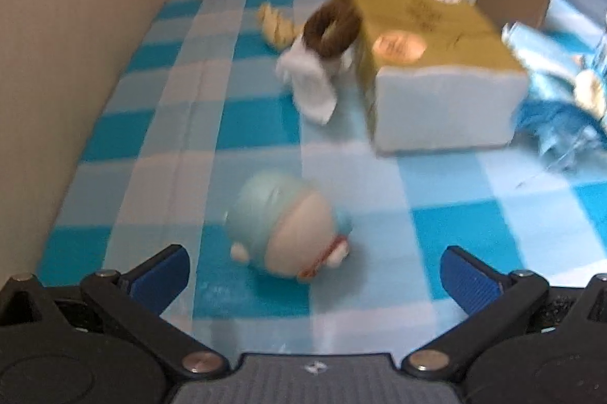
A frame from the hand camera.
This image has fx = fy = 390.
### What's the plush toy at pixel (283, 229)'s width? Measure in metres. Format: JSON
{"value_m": 0.054}

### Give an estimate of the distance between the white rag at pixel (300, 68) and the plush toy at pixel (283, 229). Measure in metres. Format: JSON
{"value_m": 0.122}

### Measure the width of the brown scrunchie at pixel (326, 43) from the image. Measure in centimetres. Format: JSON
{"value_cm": 4.1}

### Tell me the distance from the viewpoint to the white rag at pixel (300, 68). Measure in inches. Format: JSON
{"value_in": 9.5}

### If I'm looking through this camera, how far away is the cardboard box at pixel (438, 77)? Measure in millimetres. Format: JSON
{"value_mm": 197}

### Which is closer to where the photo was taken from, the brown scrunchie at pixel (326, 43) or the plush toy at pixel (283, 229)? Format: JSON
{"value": "plush toy"}

